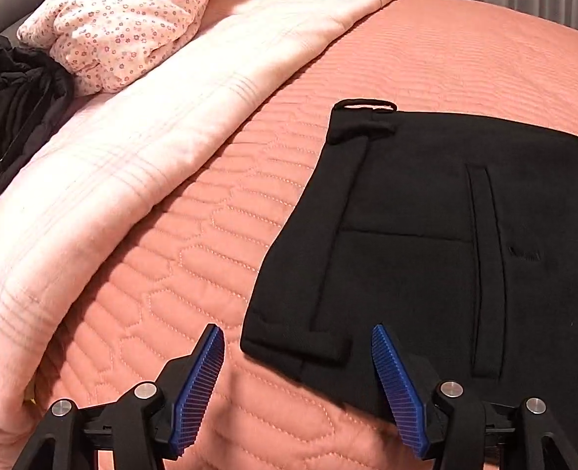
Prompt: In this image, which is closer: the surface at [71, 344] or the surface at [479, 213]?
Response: the surface at [479, 213]

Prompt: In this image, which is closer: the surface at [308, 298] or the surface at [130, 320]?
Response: the surface at [308, 298]

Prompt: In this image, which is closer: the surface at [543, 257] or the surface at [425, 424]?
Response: the surface at [425, 424]

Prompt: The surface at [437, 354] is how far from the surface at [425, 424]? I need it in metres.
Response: 0.056 m

